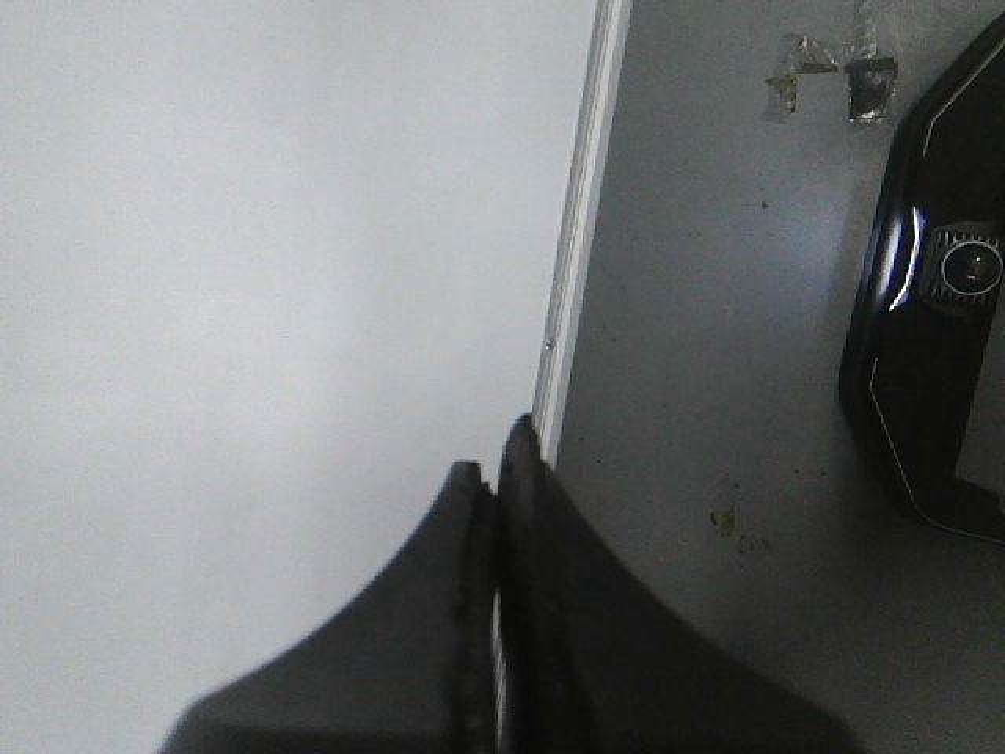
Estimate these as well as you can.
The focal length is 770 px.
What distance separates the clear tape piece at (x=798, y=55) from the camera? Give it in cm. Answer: Seen from the camera, the clear tape piece at (x=798, y=55) lies at a depth of 87.6cm.
